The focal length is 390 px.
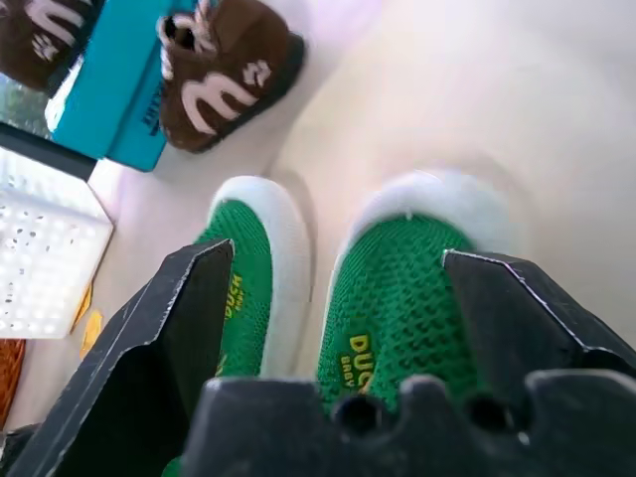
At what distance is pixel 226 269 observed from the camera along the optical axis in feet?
0.320

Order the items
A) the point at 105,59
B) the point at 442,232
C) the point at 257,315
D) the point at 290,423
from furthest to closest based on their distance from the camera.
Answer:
the point at 105,59, the point at 257,315, the point at 442,232, the point at 290,423

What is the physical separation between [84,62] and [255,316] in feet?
0.873

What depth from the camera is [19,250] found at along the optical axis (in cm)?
36.4

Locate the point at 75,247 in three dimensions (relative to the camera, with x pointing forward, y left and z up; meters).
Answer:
(0.394, 0.240, -0.010)

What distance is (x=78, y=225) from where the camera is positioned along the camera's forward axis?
38.8cm

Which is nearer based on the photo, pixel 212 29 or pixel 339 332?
pixel 339 332

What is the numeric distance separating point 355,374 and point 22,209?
0.368 meters

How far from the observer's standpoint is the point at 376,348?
4.77 inches

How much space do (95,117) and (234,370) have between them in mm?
266

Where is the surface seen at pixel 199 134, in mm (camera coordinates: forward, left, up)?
(282, 82, 74)

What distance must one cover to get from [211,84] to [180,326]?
0.208 metres

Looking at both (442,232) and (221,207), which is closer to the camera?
(442,232)

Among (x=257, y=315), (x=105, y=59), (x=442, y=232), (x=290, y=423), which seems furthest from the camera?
(x=105, y=59)

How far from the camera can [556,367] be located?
63 mm

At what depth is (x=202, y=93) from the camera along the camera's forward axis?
0.811 feet

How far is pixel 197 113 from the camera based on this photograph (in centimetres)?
26.4

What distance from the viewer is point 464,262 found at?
93 millimetres

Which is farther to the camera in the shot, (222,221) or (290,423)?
(222,221)

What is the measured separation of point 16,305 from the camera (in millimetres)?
378

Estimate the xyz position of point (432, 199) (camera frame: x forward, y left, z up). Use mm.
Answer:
(122, -37, 12)

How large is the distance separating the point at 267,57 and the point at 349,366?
17.6 cm

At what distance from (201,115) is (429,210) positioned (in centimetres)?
19.4
